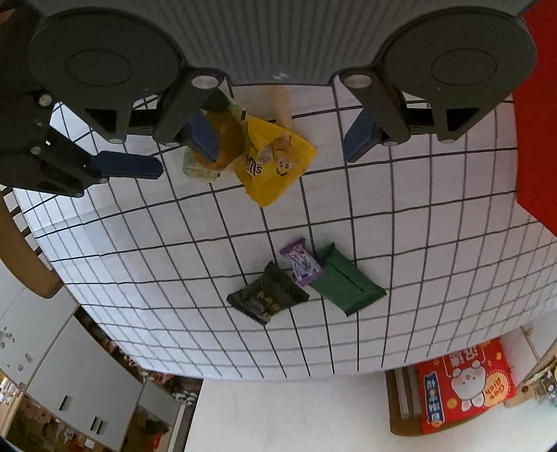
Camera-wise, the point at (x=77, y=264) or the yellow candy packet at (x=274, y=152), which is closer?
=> the yellow candy packet at (x=274, y=152)
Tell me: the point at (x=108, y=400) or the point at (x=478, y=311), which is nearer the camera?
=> the point at (x=478, y=311)
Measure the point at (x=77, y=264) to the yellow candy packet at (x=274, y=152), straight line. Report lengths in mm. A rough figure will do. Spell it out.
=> three hundred thirty-seven millimetres
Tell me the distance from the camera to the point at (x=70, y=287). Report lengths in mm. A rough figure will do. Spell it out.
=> three hundred twenty-three millimetres
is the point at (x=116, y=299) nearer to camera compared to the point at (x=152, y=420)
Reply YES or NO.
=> YES
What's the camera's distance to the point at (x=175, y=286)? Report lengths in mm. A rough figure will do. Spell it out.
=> two hundred eighty-two millimetres
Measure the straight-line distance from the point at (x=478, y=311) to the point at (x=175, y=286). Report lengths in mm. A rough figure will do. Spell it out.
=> four hundred six millimetres
